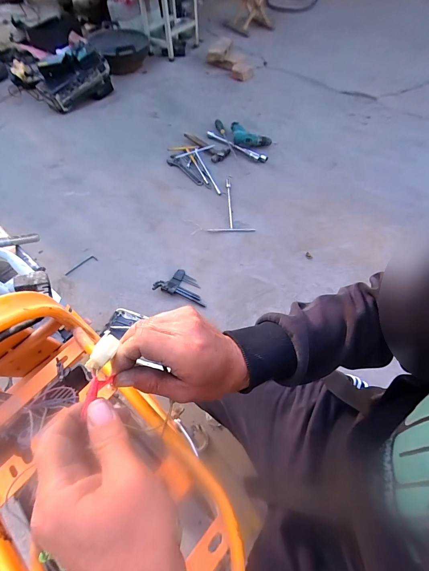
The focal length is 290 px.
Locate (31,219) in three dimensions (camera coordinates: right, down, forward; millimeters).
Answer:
(-686, -249, 1106)

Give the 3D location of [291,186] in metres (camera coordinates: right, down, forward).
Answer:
(0.315, -0.405, 1.206)

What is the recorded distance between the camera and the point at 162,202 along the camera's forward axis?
1168mm

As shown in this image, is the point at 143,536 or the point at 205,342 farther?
the point at 205,342

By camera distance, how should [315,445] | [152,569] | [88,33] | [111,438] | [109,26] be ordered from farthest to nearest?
[88,33] → [109,26] → [315,445] → [111,438] → [152,569]

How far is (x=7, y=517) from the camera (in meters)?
0.257

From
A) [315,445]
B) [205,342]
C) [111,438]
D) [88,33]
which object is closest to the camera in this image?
[111,438]

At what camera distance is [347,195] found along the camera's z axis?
119.6cm

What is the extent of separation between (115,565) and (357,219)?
1.207 meters

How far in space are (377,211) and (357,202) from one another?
0.083 m

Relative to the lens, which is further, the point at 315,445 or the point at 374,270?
the point at 374,270

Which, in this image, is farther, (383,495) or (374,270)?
(374,270)

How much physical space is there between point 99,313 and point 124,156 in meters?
0.795

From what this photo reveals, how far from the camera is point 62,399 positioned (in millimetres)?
314

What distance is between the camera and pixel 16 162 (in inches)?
51.88

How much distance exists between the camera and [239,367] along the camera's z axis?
0.288 metres

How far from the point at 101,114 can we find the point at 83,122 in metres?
0.103

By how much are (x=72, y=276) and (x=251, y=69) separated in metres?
1.688

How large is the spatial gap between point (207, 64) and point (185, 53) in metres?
0.277

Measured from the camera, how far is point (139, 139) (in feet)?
4.550

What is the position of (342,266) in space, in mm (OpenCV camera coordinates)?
(442, -64, 1016)

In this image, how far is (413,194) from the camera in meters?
1.237

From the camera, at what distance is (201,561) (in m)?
0.235
